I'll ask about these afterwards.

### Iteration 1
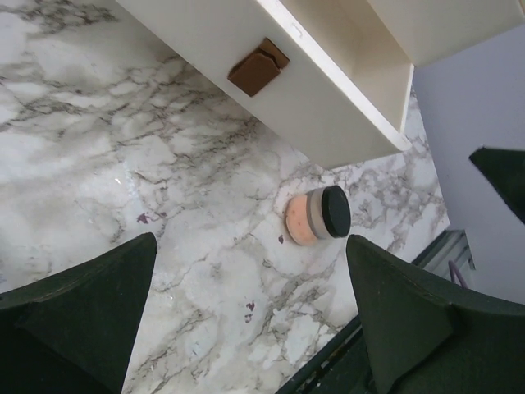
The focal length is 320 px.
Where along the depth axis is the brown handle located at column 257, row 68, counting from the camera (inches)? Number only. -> 7.7

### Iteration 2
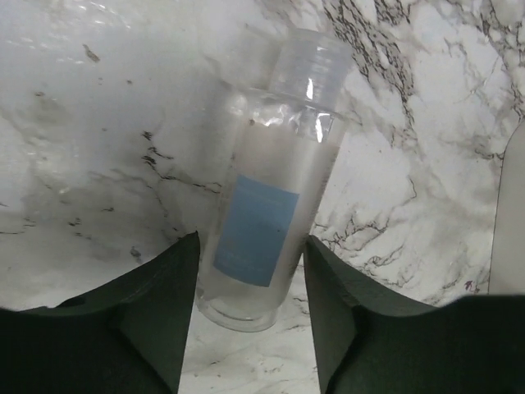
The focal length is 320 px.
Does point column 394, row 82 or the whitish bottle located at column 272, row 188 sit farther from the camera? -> point column 394, row 82
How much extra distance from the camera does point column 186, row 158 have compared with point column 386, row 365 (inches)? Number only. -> 3.2
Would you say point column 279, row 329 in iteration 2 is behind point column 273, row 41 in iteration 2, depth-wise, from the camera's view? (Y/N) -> Y.
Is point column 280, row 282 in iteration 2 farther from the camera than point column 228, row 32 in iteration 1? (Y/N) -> N.
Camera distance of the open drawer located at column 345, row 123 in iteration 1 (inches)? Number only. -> 9.2
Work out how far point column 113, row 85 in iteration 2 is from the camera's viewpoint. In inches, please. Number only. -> 4.7
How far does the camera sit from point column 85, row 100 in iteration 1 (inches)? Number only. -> 9.7
